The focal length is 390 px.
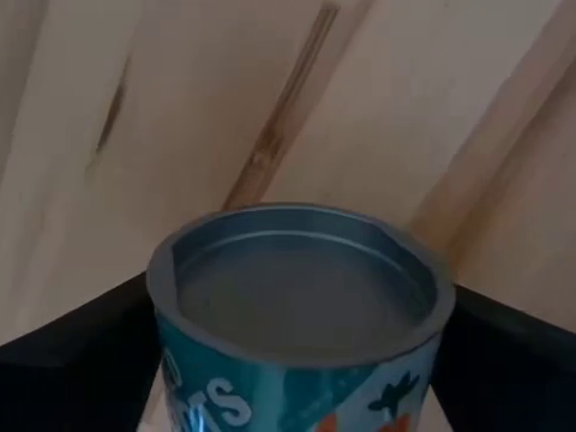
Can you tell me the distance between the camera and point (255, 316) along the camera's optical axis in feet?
0.303

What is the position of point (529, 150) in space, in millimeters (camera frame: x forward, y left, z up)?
(123, -73, 20)

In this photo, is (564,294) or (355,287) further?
(564,294)

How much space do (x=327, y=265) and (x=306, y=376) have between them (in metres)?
0.045

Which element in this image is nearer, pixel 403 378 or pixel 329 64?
pixel 403 378

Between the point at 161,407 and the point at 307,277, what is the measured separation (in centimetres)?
9.2

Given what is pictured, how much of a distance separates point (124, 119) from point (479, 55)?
9.9 cm

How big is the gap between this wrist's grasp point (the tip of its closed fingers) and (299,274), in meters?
0.008

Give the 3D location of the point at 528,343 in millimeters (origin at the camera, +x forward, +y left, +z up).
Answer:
(67, -40, -21)

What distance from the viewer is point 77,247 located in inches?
4.61

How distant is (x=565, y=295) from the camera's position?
148 millimetres

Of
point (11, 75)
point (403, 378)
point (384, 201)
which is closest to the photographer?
point (403, 378)

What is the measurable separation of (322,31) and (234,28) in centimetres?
2.3

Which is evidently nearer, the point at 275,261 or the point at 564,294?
the point at 275,261

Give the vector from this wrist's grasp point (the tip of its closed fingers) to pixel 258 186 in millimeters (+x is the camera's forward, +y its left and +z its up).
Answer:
(7, 11, 29)

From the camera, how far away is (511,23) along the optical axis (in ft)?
0.354

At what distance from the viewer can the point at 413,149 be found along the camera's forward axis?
0.118 meters

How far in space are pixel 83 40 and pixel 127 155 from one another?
0.031 metres

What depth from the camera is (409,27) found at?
105 millimetres

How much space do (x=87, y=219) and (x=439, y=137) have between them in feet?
0.356

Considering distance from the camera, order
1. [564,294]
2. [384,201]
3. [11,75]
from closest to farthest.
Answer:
1. [11,75]
2. [384,201]
3. [564,294]

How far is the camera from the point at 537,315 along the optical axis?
5.89 inches

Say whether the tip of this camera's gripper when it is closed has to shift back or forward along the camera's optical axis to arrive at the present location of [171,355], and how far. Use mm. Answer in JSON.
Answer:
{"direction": "back", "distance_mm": 36}

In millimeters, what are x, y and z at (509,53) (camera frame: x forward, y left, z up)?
(111, -60, 45)

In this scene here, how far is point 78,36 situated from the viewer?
0.313 ft

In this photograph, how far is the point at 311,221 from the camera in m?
0.110

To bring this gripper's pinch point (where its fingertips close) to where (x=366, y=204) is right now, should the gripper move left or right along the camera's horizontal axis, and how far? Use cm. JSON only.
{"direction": "right", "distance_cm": 2.2}
